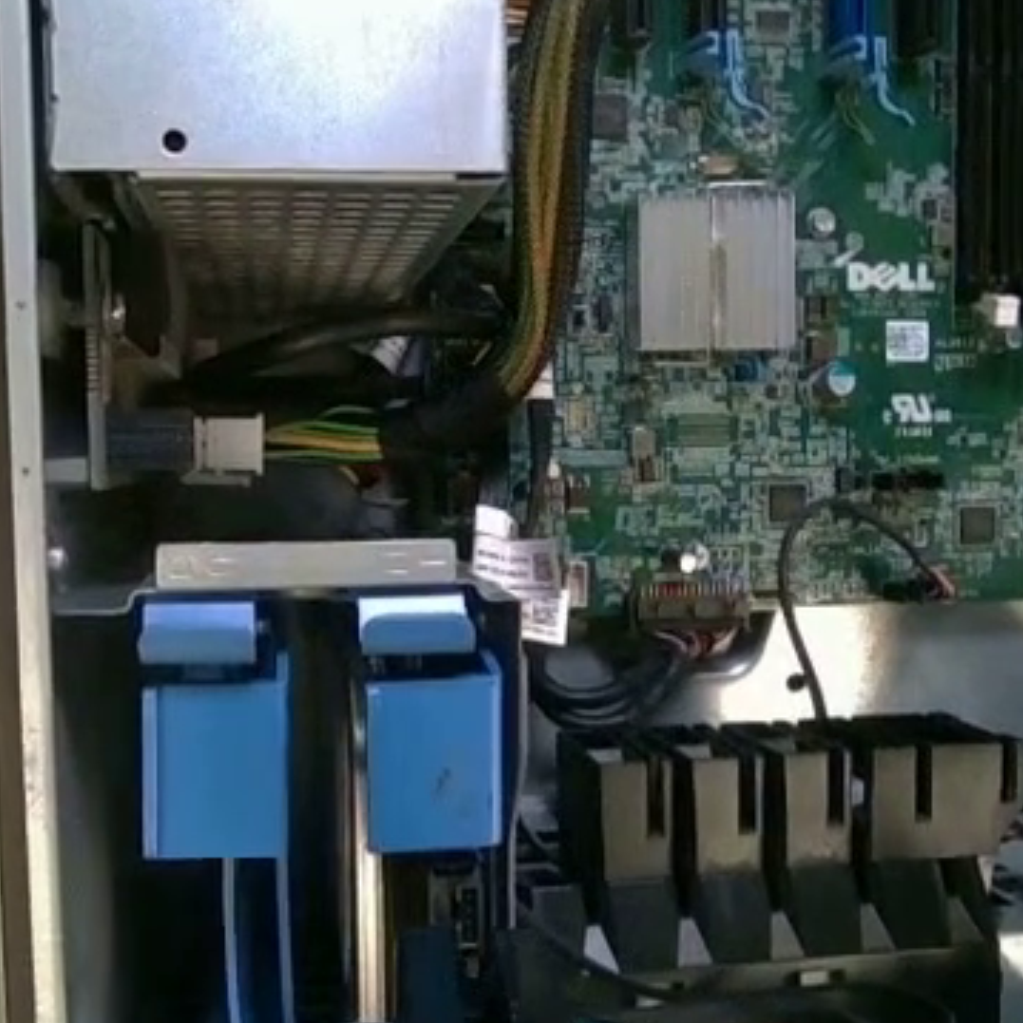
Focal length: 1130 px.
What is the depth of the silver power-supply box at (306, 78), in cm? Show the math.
Actual size ≈ 6.1 cm
Opposite edges: (49, 78), (505, 78)
Size in the image = 505 − 49 = 456 px
Depth = focal length × actual size ÷ size in the image = 1130 × 6.1 ÷ 456 = 15.1 cm
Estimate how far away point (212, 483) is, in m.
0.23
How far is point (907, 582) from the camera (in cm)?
30.9
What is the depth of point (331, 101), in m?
0.15
